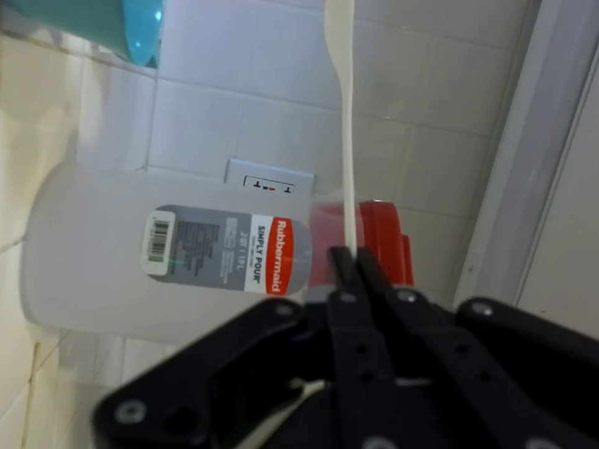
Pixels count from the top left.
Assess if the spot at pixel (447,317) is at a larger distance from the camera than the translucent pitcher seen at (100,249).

No.

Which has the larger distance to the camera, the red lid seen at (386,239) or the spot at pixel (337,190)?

The spot at pixel (337,190).

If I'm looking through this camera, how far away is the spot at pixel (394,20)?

60.3 cm.

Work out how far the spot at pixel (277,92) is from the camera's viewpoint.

61.2 cm.

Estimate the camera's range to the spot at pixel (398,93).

63.2 cm.

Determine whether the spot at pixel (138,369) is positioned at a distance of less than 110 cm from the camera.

Yes.

